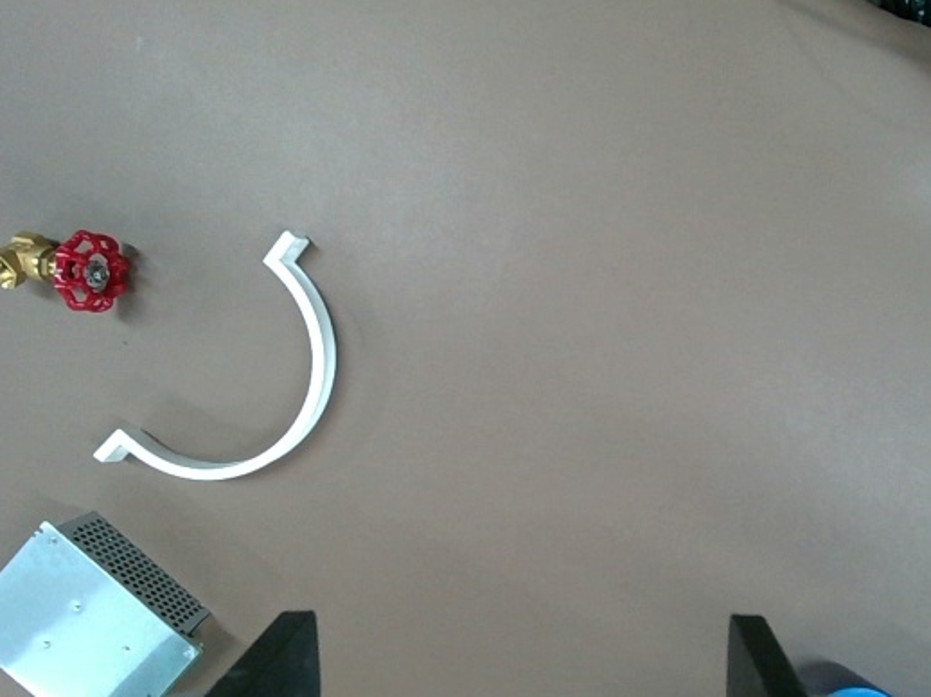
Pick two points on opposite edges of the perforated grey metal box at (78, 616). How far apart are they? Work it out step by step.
Physical size ≈ 12.8 cm
Endpoints: (14, 559), (164, 692)
Size in pixels = √((164 − 14)² + (692 − 559)²) = 200 px
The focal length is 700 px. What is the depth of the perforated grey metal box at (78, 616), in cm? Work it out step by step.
Depth = focal length × physical size / size in pixels = 700 × 12.8 / 200 = 44.8 cm
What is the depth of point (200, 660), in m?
0.489
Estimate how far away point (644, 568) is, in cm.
48.2
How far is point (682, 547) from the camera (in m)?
0.480
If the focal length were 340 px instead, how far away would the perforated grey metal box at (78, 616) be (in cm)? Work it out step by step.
Depth = focal length × physical size / size in pixels = 340 × 12.8 / 200 = 21.8 cm
